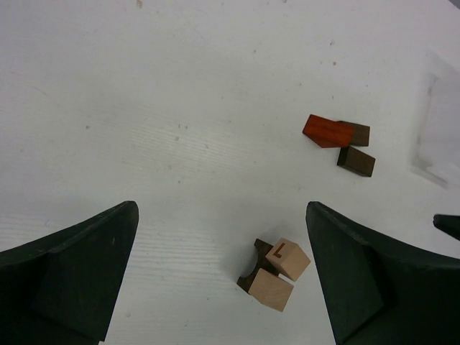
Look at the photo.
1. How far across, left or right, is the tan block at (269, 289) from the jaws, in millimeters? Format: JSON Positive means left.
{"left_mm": -44}
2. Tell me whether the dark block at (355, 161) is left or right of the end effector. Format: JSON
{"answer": "right"}
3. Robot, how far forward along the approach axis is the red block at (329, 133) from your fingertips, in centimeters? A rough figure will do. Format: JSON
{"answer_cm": 20}
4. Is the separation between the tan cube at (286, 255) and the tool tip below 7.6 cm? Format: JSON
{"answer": false}
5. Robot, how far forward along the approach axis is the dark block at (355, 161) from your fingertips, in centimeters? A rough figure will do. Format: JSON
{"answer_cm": 20}
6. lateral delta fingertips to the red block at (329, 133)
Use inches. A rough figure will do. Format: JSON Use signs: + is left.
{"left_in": -5}
